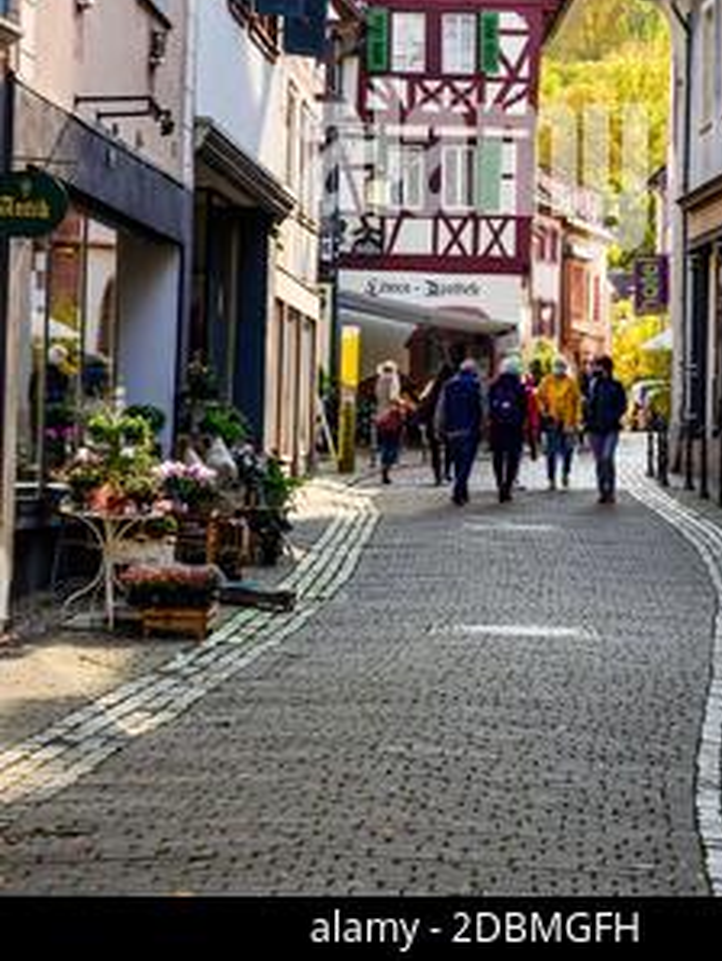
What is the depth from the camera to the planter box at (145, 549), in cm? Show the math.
Edges: (116, 553), (175, 549)
Physical size parallel to the image plane ≈ 33.7 cm
Size in pixels = √((175 - 116)² + (553 - 549)²) = 59 px
Focal length ≈ 3220 px
Distance = focal length × physical size / size in pixels = 3220 × 33.7 / 59 = 1839.2 cm
